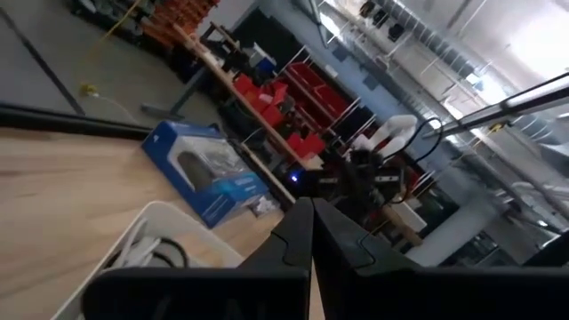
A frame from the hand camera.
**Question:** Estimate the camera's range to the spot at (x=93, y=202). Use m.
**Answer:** approximately 0.31 metres

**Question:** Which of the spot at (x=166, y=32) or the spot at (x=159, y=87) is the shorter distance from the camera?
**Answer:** the spot at (x=159, y=87)

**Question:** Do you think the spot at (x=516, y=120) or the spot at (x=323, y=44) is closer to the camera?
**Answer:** the spot at (x=516, y=120)

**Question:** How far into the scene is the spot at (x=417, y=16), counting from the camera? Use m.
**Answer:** approximately 3.43 metres

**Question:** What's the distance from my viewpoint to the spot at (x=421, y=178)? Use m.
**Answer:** approximately 4.46 metres

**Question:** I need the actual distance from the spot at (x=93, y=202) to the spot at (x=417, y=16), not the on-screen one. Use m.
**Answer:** approximately 4.02 metres

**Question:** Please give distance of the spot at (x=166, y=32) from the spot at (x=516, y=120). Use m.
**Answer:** approximately 4.63 metres

